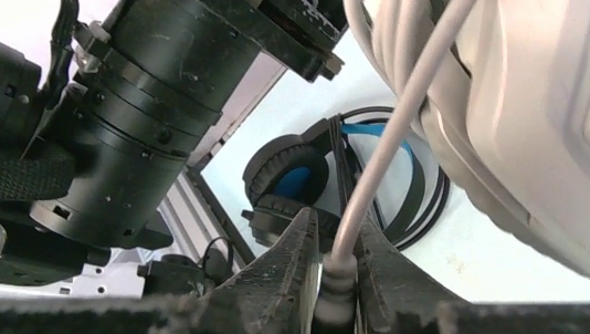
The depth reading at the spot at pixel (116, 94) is 18.0 cm.
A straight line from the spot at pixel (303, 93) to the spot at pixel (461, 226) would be 30.9 cm long.
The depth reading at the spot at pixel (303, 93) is 67.5 cm.
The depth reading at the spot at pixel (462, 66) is 8.9 cm.
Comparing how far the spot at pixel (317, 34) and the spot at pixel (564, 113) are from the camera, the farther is the spot at pixel (317, 34).
